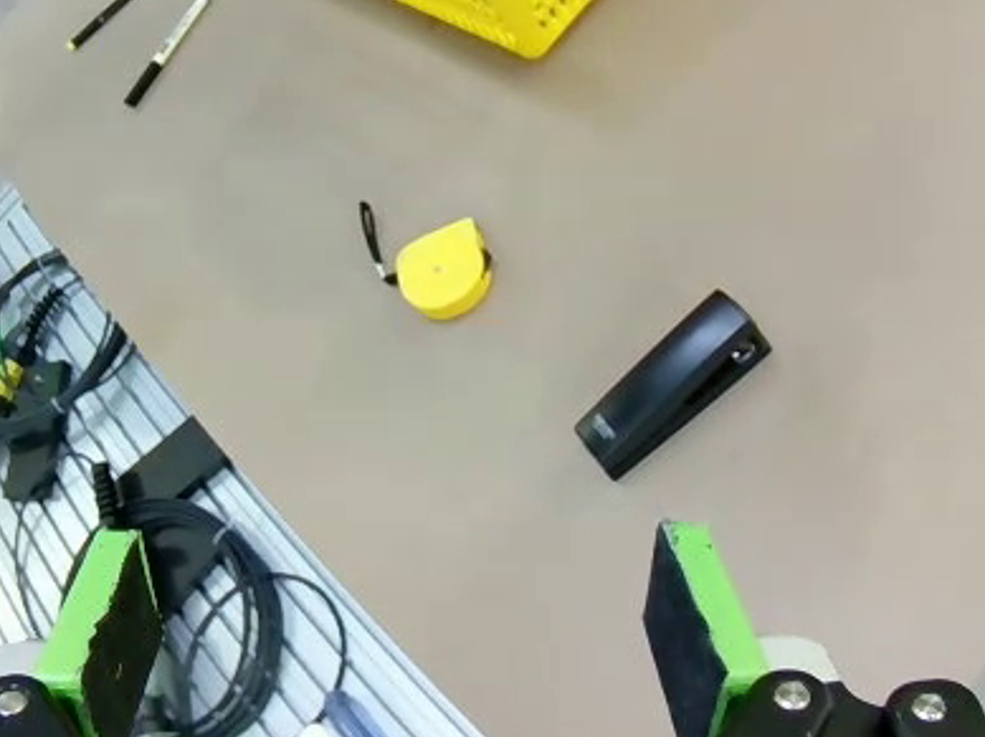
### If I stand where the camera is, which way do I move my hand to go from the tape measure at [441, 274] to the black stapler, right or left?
Right.

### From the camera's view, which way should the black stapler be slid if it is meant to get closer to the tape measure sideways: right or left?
Left.

